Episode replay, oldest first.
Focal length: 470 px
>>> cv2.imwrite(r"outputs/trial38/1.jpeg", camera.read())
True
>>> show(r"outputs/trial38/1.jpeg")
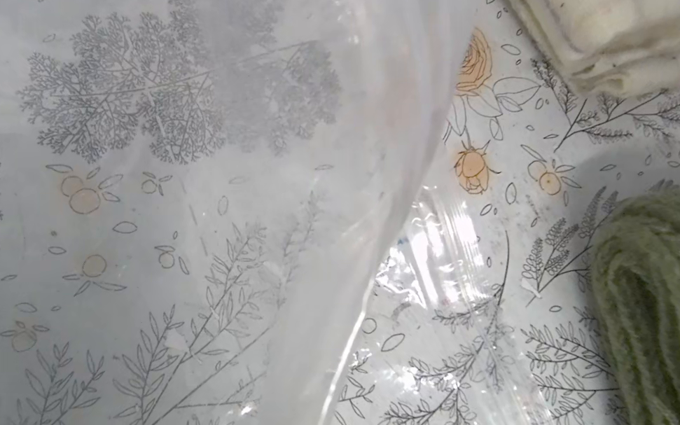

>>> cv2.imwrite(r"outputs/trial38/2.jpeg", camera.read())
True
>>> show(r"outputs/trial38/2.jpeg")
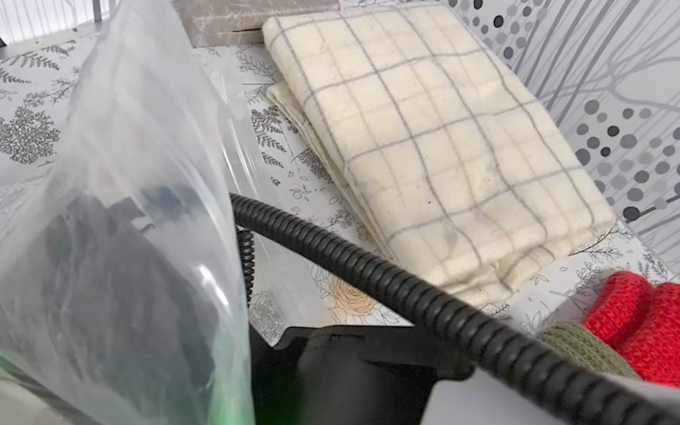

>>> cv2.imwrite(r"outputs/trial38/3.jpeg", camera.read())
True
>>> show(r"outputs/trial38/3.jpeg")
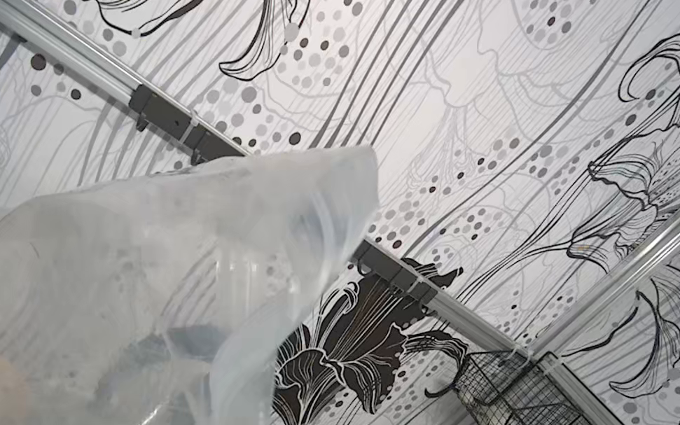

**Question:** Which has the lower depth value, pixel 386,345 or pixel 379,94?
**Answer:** pixel 379,94

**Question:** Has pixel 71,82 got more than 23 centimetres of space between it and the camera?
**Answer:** yes

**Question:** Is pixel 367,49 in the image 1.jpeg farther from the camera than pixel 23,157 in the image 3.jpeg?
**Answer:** no

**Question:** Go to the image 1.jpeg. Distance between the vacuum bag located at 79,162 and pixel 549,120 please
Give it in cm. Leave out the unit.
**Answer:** 21.2

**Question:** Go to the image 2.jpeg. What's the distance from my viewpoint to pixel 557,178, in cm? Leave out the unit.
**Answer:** 45.3

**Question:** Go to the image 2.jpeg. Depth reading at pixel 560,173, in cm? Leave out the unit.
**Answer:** 45.8

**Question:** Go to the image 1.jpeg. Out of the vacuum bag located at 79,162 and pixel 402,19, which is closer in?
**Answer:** vacuum bag located at 79,162

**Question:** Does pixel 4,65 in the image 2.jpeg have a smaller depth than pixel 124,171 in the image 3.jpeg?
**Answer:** yes

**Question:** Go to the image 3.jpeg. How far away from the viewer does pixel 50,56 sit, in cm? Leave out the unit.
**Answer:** 46.3

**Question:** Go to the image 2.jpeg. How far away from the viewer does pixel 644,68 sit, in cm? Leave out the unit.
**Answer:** 52.5

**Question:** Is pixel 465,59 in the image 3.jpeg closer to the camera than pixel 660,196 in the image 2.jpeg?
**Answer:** no

